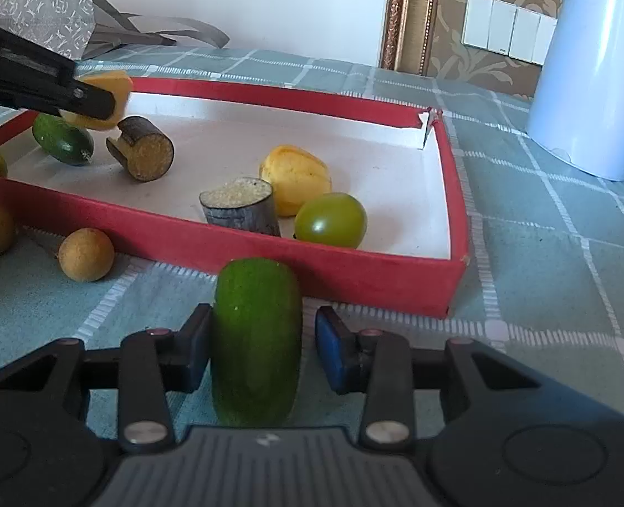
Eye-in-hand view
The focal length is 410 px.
<question>Camera-to-pixel (546, 4) range? A rough figure will do.</question>
<answer>around 52 cm</answer>
<question>How much more depth does pixel (31, 20) have than pixel (205, 86)? A rough figure will do.</question>
<answer>around 12 cm</answer>
<question>Let me know the depth of pixel (186, 200). A rough figure will do.</question>
<answer>around 24 cm</answer>
